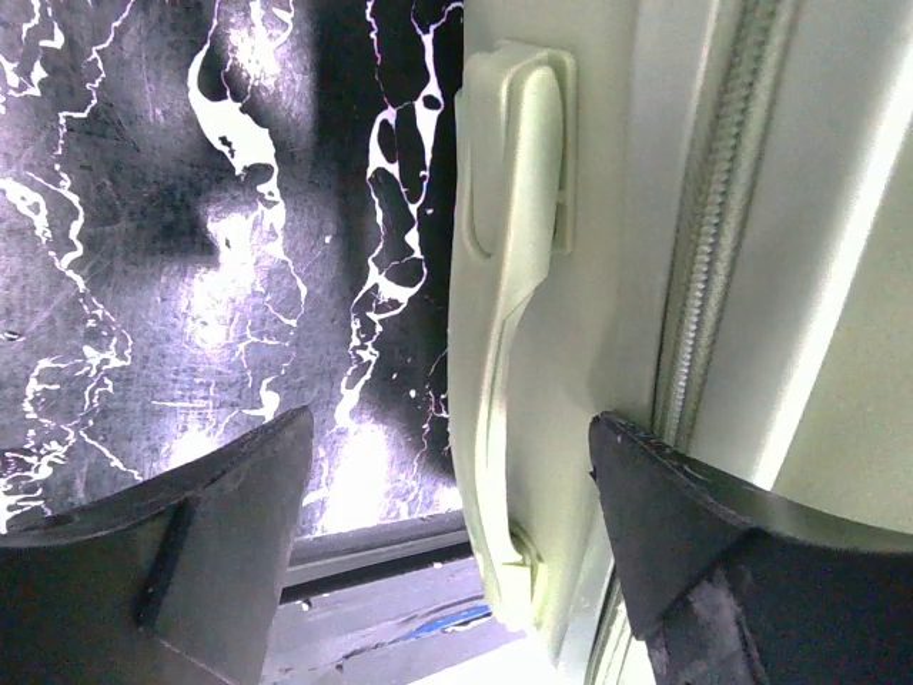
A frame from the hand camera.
Question: If paper is unrolled rightward across the image from beyond both, which of the zip at column 706, row 214 or the pale carrying handle at column 514, row 214 vanishes under it second?
Answer: the zip

Question: If this photo were rotated a quarter turn clockwise, which part would the zip at column 706, row 214 end up in, bottom or top?
Answer: bottom

